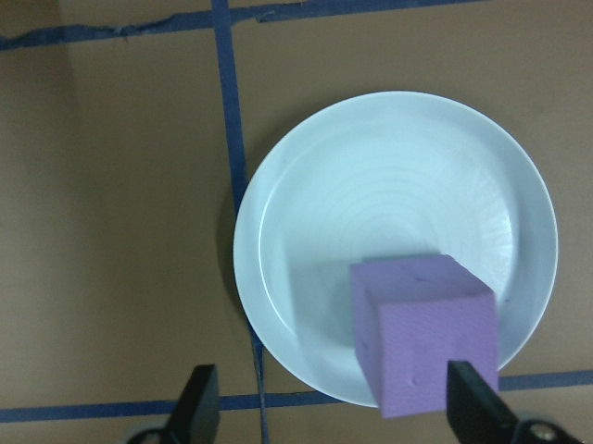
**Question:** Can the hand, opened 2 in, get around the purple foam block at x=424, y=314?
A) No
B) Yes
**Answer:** A)

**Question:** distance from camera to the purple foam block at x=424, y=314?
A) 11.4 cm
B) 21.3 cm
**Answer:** B)

